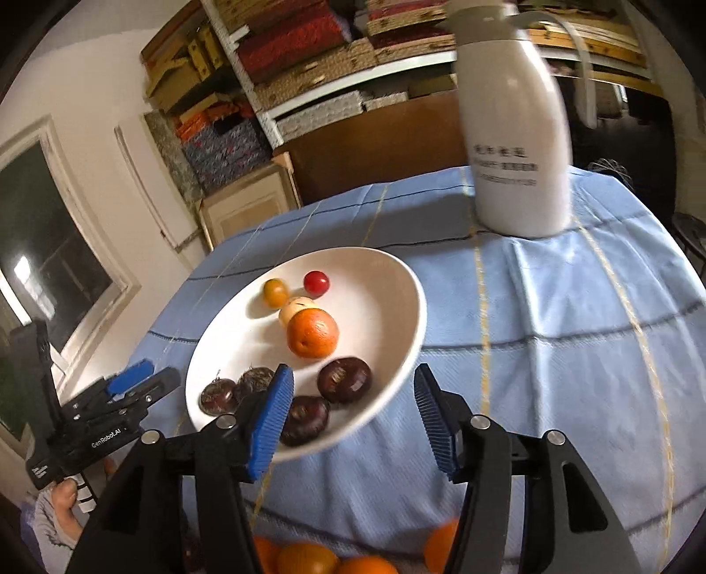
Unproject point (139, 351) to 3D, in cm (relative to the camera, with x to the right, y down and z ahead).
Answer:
(-43.2, 10.2, 41.2)

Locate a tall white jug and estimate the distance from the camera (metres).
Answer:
[516, 146], 0.211 metres

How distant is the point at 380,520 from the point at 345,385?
0.333 feet

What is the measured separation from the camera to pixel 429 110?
82.4 cm

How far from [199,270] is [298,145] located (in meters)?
0.767

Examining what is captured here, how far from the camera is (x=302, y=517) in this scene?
0.480 feet

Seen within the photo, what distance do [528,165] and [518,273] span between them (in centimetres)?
11.7

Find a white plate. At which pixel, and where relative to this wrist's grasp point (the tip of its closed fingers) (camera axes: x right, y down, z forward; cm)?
(388,283), offset (3.2, -5.4, 14.0)

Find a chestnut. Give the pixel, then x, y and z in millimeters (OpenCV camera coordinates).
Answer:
(305,420), at (-35, 83, 175)

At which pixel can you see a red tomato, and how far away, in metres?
(317, 283), 0.306 metres

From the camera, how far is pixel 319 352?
224 millimetres

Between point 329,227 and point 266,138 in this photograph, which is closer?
point 329,227

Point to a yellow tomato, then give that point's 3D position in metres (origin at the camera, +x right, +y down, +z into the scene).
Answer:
(276,292), at (-0.094, -0.009, 0.316)

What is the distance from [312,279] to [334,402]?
157 mm

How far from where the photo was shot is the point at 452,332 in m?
0.226

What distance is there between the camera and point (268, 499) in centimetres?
16.3

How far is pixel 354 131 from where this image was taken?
951 millimetres

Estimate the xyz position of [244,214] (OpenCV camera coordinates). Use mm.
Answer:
(-555, -431, 1239)

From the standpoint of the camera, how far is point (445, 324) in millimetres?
235

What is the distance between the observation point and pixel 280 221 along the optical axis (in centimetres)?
60.4

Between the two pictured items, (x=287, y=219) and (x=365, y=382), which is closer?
(x=365, y=382)

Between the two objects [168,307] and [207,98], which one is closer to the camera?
[168,307]
